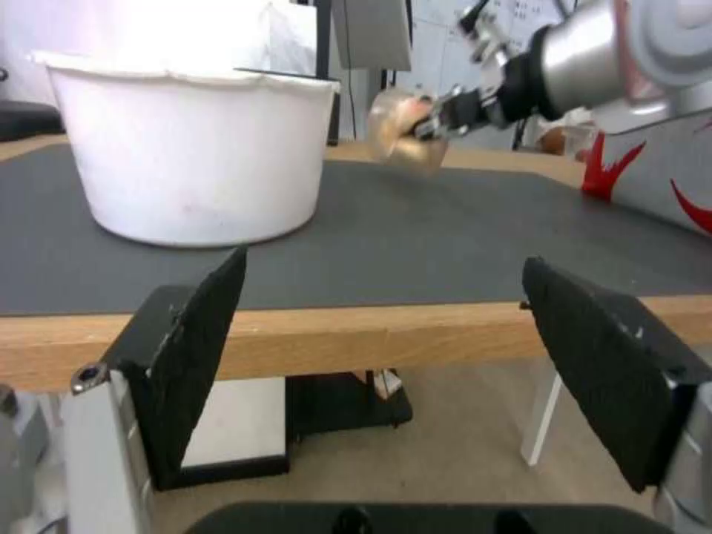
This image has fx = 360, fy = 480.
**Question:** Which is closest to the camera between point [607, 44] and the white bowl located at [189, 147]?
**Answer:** The white bowl located at [189, 147] sits closer.

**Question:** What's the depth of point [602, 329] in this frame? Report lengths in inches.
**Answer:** Depth: 4 in.

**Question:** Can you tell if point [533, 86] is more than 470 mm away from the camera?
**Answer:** No

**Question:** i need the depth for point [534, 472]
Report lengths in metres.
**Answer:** About 1.20 m.

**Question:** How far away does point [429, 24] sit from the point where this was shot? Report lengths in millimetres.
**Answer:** Maybe 2765 mm.

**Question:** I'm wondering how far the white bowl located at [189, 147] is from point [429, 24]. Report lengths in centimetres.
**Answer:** approx 294 cm

